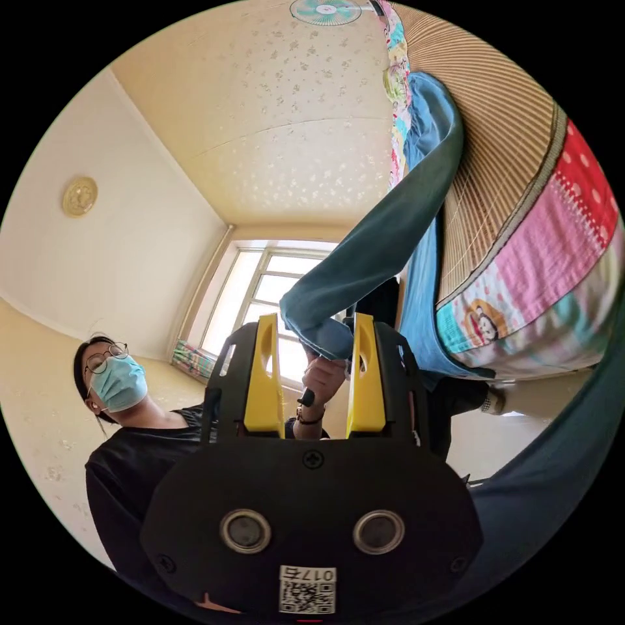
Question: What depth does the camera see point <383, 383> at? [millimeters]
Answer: 72 millimeters

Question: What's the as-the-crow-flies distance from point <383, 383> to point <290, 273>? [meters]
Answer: 2.644 meters

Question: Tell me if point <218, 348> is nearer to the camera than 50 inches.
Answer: no

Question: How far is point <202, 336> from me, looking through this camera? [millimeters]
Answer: 2663 millimeters

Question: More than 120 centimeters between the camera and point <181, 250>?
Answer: yes

